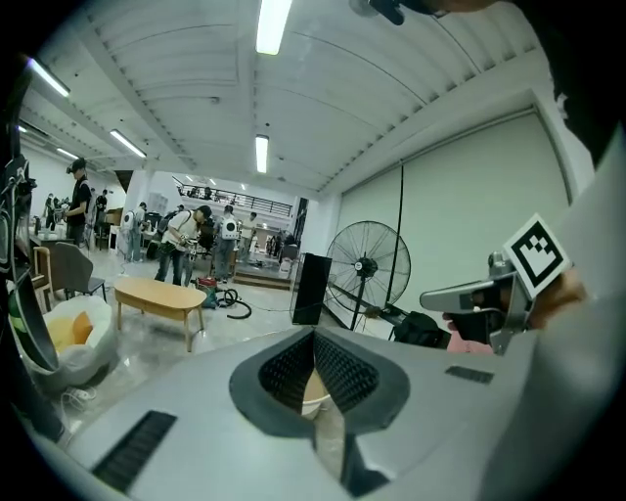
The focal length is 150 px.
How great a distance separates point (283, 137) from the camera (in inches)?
85.42

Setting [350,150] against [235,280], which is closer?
[350,150]

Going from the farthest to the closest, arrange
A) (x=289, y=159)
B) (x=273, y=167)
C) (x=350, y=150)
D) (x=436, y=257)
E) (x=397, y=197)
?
1. (x=273, y=167)
2. (x=289, y=159)
3. (x=350, y=150)
4. (x=397, y=197)
5. (x=436, y=257)

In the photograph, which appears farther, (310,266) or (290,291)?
(290,291)

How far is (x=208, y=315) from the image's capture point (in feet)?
5.593

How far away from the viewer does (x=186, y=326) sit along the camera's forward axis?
0.995 metres

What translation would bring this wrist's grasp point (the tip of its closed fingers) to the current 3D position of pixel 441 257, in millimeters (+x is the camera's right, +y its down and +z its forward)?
(1294, -3, 1101)

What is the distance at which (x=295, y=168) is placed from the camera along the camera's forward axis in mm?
3214

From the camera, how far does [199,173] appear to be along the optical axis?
3.447 meters

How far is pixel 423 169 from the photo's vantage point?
56.69 inches

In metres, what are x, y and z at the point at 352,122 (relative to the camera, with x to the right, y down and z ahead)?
(0.561, -1.803, 1.624)

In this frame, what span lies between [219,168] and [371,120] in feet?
13.380

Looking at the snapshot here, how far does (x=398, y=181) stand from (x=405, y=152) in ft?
1.367

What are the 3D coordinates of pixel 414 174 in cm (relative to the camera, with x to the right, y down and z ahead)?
(132.7, -101.8, 157.0)

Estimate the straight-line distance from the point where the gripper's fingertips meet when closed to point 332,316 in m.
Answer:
2.785

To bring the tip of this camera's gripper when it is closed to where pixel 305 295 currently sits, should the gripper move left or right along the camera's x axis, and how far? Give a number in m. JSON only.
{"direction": "left", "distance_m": 0.100}

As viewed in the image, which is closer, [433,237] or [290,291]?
[433,237]

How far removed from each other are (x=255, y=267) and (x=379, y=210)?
3.840 meters

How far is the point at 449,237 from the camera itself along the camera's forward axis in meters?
1.146

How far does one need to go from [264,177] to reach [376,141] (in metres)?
3.155

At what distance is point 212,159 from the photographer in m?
3.001

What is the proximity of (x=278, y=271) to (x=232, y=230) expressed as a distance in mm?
2161

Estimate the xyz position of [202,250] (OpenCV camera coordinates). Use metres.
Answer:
(-3.509, -0.091, 4.147)

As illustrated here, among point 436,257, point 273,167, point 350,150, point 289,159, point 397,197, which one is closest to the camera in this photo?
point 436,257

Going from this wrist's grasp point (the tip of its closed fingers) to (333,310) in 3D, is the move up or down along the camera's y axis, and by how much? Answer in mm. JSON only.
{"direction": "down", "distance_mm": 1036}

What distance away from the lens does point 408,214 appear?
164.8 cm

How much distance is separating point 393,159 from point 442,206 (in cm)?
104.4
